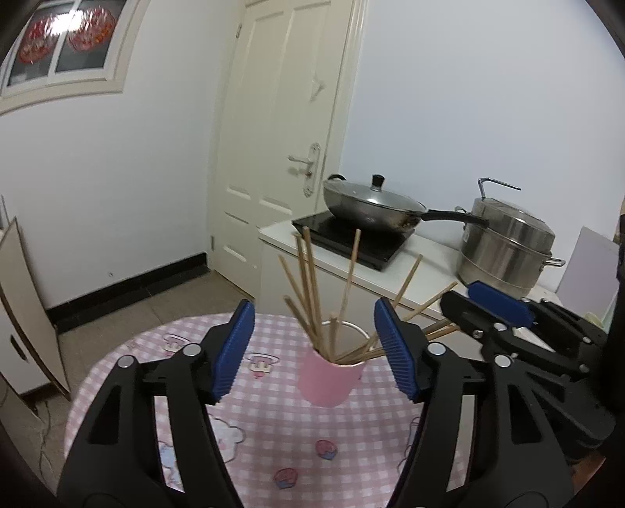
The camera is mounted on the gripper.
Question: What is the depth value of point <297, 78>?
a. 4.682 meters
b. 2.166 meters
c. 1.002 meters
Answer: c.

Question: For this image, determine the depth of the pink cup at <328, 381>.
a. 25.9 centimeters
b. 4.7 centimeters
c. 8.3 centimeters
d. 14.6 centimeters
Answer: a.

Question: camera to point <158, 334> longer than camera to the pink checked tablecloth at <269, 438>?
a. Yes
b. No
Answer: a.

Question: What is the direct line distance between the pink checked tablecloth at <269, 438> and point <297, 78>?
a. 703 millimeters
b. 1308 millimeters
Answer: b.

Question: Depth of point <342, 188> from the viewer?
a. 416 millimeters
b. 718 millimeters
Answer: b.

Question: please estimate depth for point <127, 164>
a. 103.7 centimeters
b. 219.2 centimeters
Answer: a.

